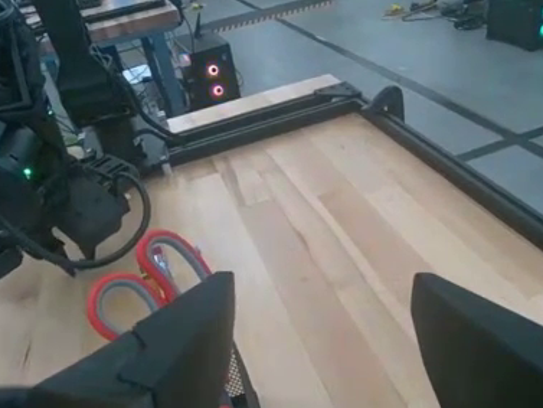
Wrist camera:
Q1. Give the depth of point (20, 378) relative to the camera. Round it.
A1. approx. 41 centimetres

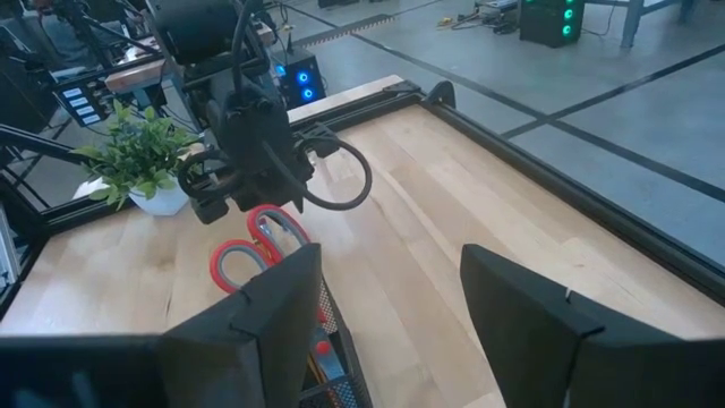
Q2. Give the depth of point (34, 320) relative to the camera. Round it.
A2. approx. 47 centimetres

